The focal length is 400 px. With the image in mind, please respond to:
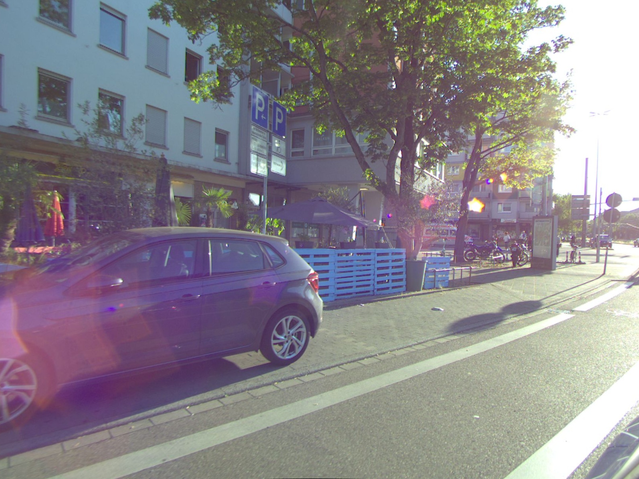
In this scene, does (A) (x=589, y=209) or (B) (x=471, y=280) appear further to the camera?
(A) (x=589, y=209)

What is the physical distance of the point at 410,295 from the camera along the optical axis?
900cm

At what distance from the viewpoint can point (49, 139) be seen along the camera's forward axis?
11.4 m

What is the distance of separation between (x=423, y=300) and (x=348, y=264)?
179 cm

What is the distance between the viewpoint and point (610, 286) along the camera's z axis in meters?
12.5

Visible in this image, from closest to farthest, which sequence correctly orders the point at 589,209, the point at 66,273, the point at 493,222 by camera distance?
the point at 66,273 < the point at 589,209 < the point at 493,222

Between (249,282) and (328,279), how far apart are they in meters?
3.92

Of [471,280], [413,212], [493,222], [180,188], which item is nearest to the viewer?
[413,212]

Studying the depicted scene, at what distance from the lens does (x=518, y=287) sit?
1109cm

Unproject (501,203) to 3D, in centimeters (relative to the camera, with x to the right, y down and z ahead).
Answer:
(2657, -505, 5813)

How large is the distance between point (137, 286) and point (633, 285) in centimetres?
1486

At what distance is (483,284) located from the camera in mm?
11284

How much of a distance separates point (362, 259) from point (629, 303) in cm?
623

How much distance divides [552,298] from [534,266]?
841 cm

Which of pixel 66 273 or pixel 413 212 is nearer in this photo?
pixel 66 273

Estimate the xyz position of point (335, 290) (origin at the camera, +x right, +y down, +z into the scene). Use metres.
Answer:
(0.31, 0.99, 7.98)

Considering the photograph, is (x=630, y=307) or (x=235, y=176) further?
(x=235, y=176)

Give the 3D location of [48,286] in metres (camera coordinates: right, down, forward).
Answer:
(-2.19, 0.37, 3.18)

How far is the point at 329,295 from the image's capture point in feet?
25.9

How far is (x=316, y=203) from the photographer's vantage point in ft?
30.4

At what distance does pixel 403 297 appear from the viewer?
28.9 ft

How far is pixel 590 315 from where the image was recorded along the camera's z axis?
7905 millimetres

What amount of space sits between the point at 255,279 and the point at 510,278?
11432 millimetres
